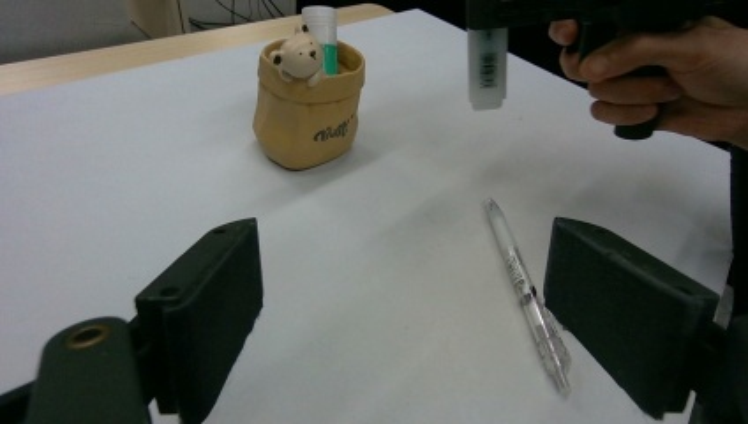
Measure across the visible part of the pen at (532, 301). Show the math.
Actual size ≈ 14.6 cm
Endpoints: (491, 199), (568, 391)
Apparent size = sqrt((568 - 491)^2 + (391 - 199)^2) = 207 px
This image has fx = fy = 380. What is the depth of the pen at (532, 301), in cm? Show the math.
Distance = focal length * actual size / apparent size = 380 * 14.6 / 207 = 26.8 cm
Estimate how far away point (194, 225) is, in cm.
25.2
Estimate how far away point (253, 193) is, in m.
0.28
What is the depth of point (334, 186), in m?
0.30
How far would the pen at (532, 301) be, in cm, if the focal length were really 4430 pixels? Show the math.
Distance = focal length * actual size / apparent size = 4430 * 14.6 / 207 = 312.5 cm
